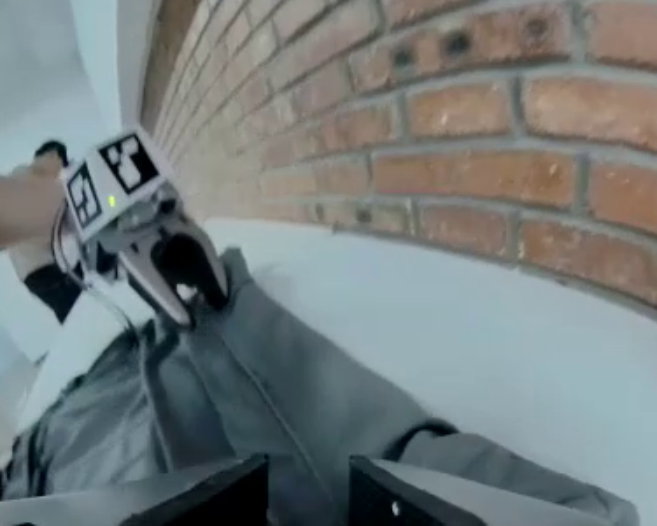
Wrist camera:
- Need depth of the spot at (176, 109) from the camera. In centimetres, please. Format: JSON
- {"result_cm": 85.2}
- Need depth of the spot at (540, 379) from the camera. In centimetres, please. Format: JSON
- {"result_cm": 14.1}
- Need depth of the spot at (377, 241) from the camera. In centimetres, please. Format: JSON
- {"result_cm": 40.0}
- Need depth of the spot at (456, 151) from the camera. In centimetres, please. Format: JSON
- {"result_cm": 26.3}
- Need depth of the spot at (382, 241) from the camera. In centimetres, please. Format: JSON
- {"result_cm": 39.5}
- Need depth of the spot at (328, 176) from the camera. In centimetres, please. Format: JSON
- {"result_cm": 43.7}
